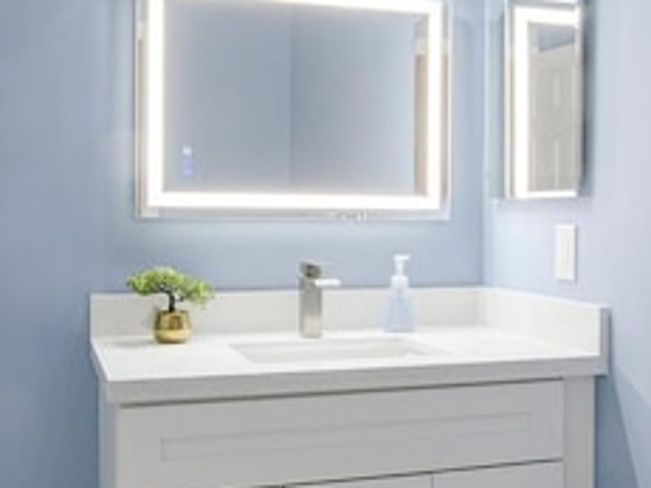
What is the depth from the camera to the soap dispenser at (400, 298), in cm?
235.2
